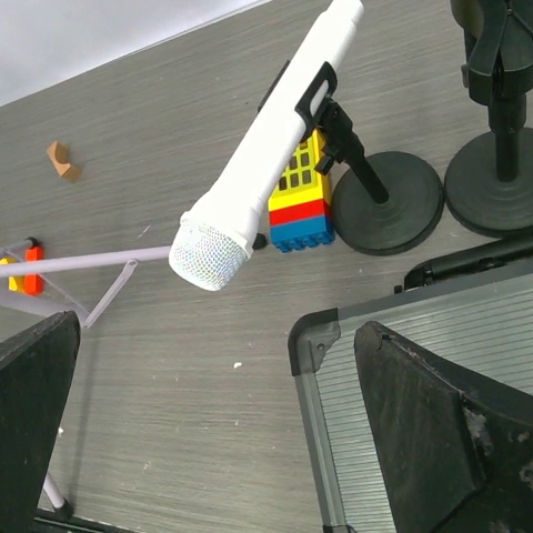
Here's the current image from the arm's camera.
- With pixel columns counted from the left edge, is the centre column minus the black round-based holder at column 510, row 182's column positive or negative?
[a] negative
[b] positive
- [a] negative
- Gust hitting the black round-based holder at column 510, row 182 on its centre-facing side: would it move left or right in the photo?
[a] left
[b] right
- [b] right
